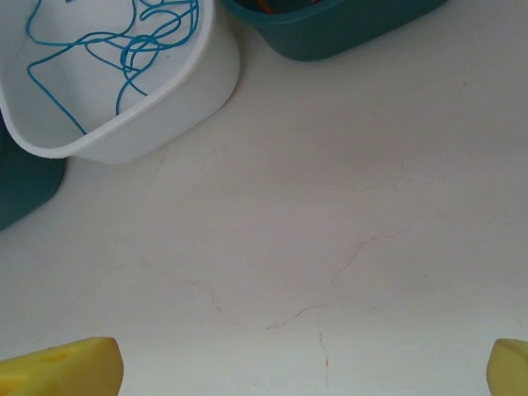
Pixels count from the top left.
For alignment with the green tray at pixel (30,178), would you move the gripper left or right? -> Left.
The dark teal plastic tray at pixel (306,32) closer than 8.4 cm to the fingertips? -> No.
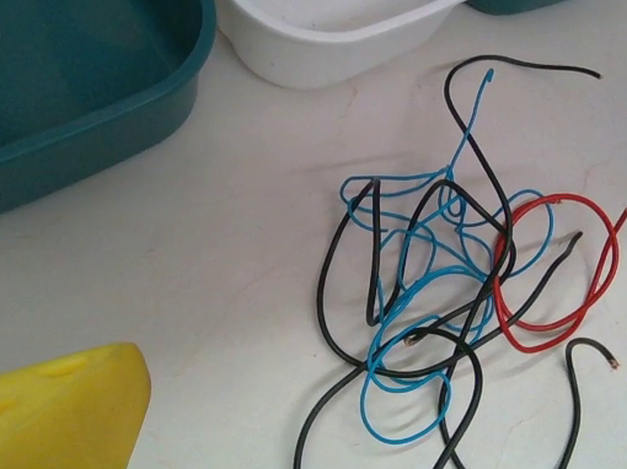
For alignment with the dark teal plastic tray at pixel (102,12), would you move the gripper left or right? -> Left.
